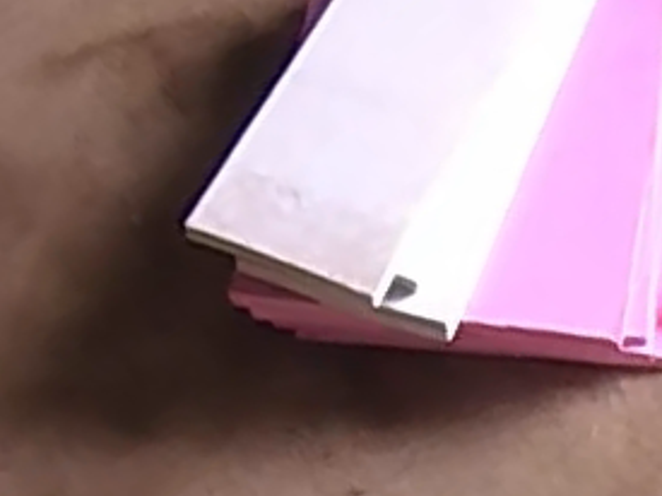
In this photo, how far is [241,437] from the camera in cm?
79.2

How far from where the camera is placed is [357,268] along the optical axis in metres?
0.710

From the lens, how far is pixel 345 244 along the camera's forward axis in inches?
28.28

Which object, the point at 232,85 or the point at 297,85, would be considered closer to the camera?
the point at 297,85

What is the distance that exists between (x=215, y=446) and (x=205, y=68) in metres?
0.274

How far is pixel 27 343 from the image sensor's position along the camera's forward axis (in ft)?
2.752

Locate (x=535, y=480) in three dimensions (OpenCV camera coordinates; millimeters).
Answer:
(117, 133, 757)

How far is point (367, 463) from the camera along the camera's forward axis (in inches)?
30.53

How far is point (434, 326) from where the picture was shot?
2.387 ft

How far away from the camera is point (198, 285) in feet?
2.772

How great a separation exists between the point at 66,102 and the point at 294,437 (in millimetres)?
299

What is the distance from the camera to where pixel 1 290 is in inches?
33.91

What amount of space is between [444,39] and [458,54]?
0.013 metres

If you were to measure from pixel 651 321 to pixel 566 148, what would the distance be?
12.2 cm

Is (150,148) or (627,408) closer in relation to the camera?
(627,408)

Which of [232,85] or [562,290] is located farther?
[232,85]

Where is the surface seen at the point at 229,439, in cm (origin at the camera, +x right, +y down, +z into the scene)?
(-5.9, 11.2, 79.2)

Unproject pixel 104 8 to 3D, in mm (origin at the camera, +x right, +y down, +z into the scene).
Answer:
(-156, -166, 987)

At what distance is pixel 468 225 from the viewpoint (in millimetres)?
742

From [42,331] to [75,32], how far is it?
0.238m
